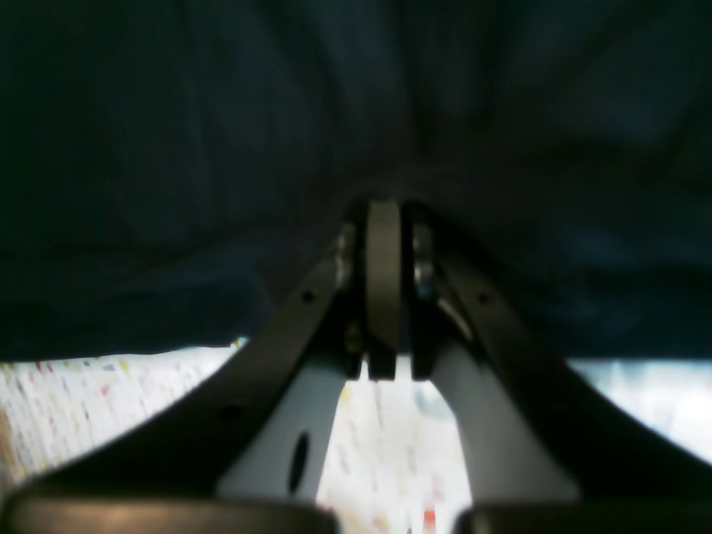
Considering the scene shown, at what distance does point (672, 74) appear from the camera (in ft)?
0.44

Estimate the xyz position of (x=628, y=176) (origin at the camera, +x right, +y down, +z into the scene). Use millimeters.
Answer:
(103, -34, 144)

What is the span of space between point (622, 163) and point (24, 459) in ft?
2.07

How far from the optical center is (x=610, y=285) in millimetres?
152

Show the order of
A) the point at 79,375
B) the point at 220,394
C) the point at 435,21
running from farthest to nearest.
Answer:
the point at 79,375 → the point at 435,21 → the point at 220,394

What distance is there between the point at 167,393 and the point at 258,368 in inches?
12.54

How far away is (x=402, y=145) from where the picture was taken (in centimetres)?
18.4

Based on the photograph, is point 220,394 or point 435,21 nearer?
point 220,394

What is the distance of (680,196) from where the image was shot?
13.7 cm

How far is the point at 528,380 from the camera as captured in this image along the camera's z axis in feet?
0.20

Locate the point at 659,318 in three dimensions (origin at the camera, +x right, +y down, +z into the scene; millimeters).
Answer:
(122, 21, 151)

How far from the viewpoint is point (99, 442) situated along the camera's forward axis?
40.7 cm

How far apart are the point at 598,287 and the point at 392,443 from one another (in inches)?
6.01

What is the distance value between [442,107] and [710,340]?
0.14 m

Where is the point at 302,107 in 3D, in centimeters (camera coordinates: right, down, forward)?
(-2.6, -7.9, 20.4)

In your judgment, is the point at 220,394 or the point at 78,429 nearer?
the point at 220,394

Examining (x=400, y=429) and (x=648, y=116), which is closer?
(x=648, y=116)

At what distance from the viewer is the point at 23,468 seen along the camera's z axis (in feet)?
1.61

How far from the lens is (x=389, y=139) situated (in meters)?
0.19

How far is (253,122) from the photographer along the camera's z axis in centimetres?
21.8

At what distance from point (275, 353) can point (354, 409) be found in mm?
198

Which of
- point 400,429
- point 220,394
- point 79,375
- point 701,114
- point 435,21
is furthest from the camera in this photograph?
point 79,375

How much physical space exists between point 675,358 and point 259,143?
21.8cm
